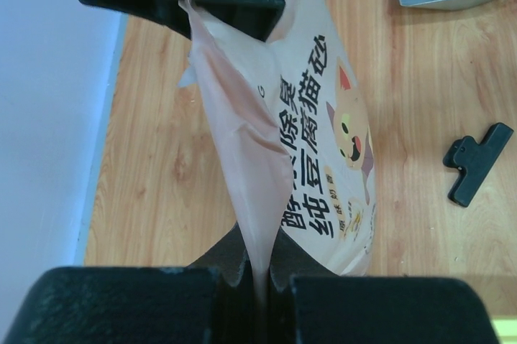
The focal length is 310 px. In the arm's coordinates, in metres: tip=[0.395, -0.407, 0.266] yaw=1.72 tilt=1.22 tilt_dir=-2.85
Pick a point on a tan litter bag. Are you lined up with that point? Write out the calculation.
Tan litter bag: pixel (283, 100)
Spot straight below the gripper: (331, 246)
Gap right in the picture ≈ 0.007 m, after correcting for the viewing angle (in raw pixels, the point is left of the landing spot)
Gap up in the picture ≈ 0.074 m
Picture right, in the arm's axes = (cos(yaw), sin(yaw)) = (cos(1.72), sin(1.72)) = (-0.149, 0.989)
Picture up, in the arm's axes = (-sin(yaw), cos(yaw)) = (-0.989, -0.149)
Move = gap right * picture right + gap up * picture up = 0.007 * (-0.149, 0.989) + 0.074 * (-0.989, -0.149) = (-0.074, -0.004) m
New position = tip + move = (0.395, -0.407) + (-0.074, -0.004) = (0.321, -0.411) m
Length of the move = sqrt((-0.074)^2 + (-0.004)^2) = 0.074 m
Lined up (within 0.02 m)? 0.074 >= 0.02, so no
